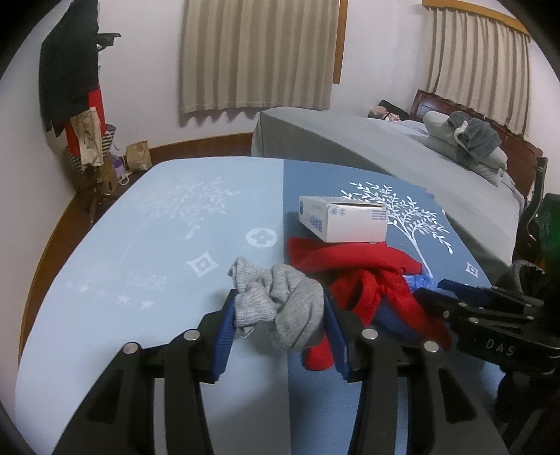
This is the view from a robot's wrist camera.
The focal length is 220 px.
The distance between the lens and the bunched grey knit sock seen at (284, 308) is 10 centimeters.
In this image, the depth of the spot at pixel (264, 377) is roughly 12 centimeters.
The scene depth at the spot at pixel (381, 348) is 6 centimeters.
The segment joining the spot at pixel (381, 348) and the bunched grey knit sock seen at (284, 308) has a length of 5 centimeters.
The spot at pixel (176, 404) appears at a camera distance of 4 centimeters.
The z-distance from the camera to the spot at pixel (188, 221) is 24 centimeters.
The spot at pixel (159, 91) sits 128 centimeters from the camera.
